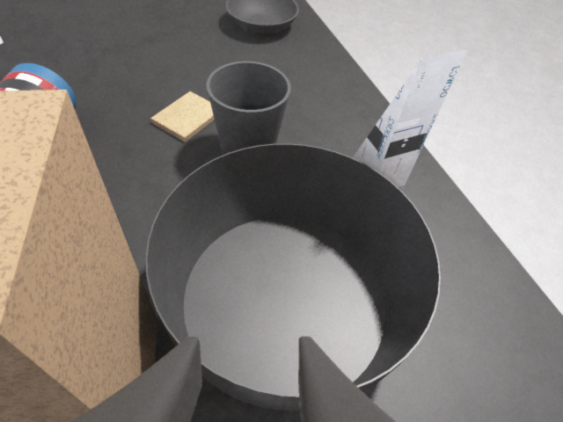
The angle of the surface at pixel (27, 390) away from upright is 0°.
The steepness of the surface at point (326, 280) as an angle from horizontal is 0°.
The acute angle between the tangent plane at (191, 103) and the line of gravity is 90°.
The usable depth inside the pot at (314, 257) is 8.3 cm.
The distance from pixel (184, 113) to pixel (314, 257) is 23.6 cm.
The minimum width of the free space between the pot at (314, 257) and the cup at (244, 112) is 4.3 cm.
